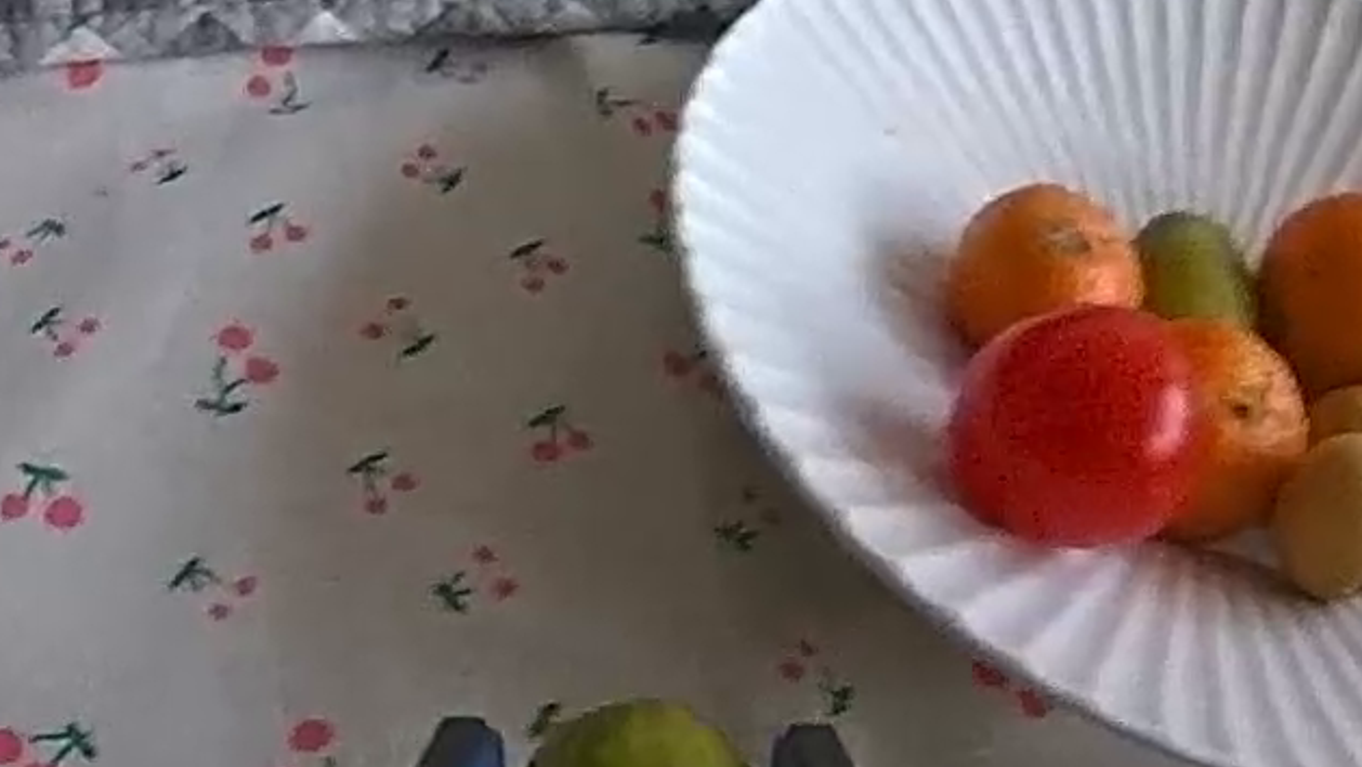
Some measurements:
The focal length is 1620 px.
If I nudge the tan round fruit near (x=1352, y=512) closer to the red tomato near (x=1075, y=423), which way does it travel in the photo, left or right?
Left
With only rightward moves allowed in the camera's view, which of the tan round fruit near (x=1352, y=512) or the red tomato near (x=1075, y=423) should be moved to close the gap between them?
The red tomato
